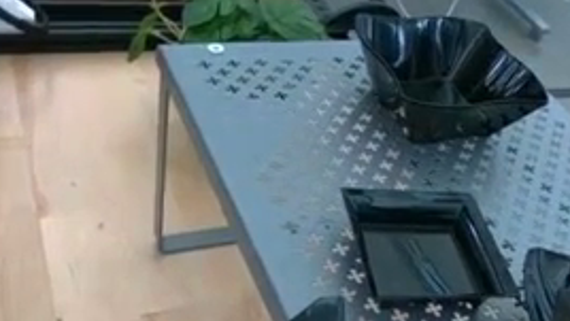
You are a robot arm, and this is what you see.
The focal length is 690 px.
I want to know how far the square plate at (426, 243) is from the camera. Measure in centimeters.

29.8 cm

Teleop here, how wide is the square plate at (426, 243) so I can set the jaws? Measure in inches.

2.3 in

